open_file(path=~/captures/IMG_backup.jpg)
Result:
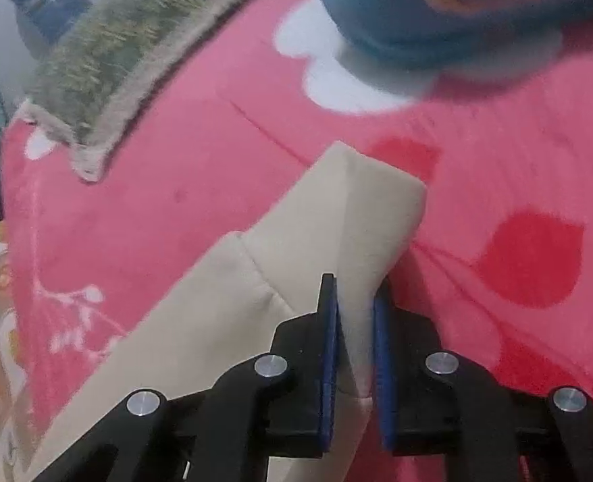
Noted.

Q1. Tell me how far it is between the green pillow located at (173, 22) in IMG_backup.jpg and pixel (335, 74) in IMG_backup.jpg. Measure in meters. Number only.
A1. 0.219

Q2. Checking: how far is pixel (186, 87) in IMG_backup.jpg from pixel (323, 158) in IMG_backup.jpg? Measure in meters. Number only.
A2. 0.200

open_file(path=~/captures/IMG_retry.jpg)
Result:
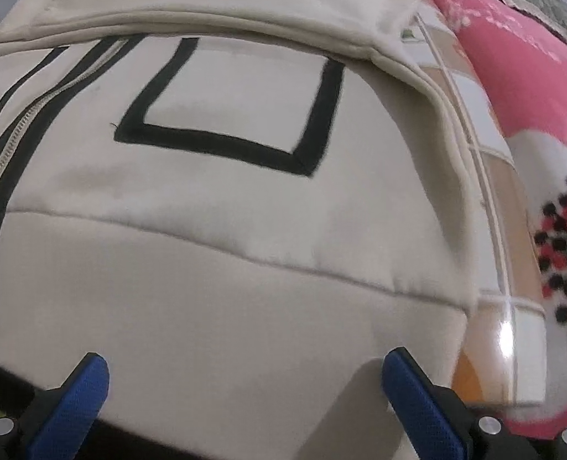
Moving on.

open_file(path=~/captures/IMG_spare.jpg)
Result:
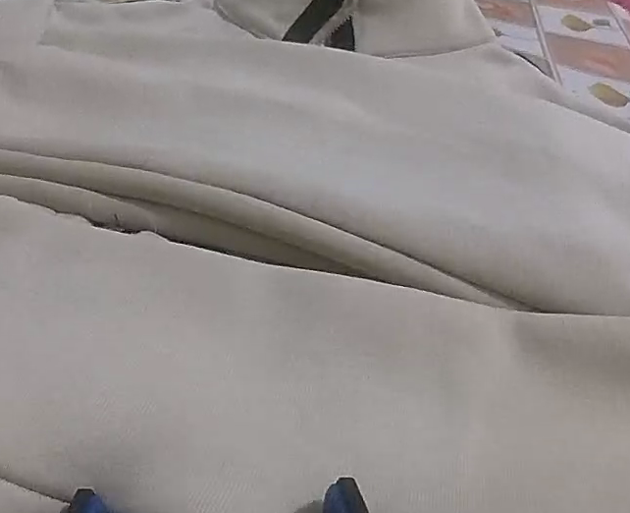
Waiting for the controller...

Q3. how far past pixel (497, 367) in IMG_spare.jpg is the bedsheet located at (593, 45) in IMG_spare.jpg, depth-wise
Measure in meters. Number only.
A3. 0.353

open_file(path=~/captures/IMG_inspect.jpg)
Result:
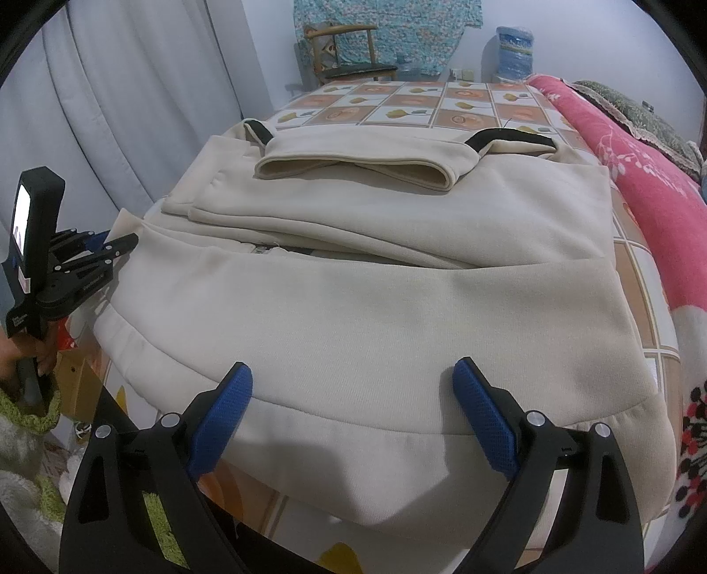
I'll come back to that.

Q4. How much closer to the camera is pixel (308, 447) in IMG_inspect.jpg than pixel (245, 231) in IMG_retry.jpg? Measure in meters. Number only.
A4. 0.042

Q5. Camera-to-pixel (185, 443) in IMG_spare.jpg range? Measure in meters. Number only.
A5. 0.124

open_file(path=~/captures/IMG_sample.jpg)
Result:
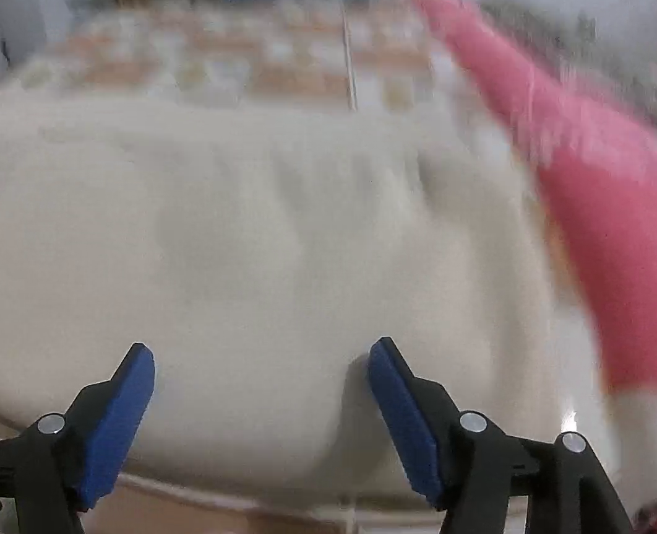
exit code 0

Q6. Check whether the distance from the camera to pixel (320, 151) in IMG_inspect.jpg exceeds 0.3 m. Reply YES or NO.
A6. NO.

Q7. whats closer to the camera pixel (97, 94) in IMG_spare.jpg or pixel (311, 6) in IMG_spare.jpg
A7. pixel (97, 94) in IMG_spare.jpg

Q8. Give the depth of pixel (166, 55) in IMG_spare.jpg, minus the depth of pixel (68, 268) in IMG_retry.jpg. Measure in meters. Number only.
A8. 0.154

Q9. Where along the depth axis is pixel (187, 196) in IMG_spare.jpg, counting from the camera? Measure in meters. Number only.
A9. 0.188

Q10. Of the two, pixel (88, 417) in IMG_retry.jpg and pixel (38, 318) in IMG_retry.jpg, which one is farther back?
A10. pixel (38, 318) in IMG_retry.jpg

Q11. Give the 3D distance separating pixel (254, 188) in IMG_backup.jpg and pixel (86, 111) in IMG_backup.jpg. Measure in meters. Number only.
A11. 0.223

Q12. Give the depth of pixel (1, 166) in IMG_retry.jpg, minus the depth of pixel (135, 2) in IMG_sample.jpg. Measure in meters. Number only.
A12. -0.859

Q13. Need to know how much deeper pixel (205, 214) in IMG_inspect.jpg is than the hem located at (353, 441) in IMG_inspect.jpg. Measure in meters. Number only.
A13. 0.116

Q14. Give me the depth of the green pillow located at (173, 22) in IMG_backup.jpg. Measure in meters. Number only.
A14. 0.376

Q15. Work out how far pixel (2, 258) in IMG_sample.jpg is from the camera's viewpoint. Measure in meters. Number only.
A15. 0.133

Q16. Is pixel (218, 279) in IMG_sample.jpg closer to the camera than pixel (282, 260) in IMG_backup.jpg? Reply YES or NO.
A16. YES.

